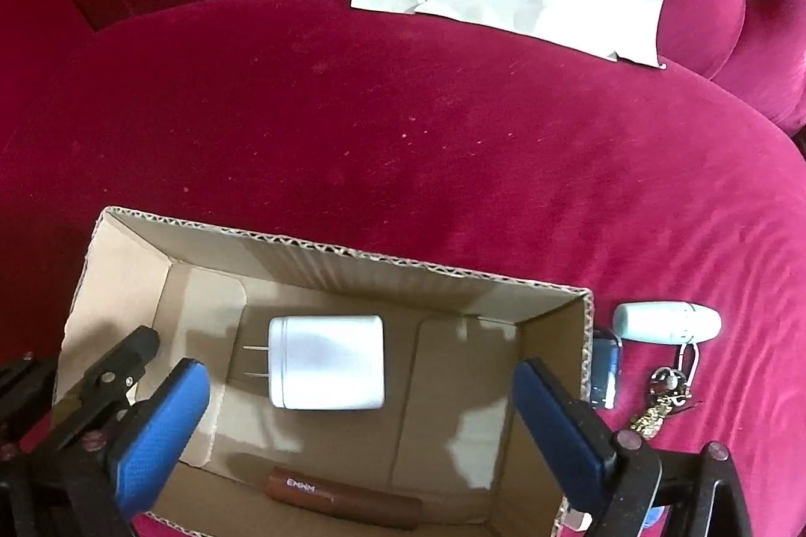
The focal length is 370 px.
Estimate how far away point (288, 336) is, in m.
0.153
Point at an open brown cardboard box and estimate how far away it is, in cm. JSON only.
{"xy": [344, 256], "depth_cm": 12.5}
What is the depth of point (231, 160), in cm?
21.6
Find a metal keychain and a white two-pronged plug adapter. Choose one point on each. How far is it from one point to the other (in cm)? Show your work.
Metal keychain: pixel (666, 400), depth: about 15.1 cm
White two-pronged plug adapter: pixel (327, 369), depth: about 14.9 cm
Offset in the image plane: about 19.8 cm
Depth offset = 15.1 - 14.9 = 0.2 cm
Total distance = sqrt(offset in the image plane^2 + depth offset^2) = sqrt(19.8^2 + 0.2^2) = 19.8 cm
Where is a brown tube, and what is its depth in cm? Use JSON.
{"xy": [344, 496], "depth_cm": 14.0}
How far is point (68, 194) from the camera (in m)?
0.221
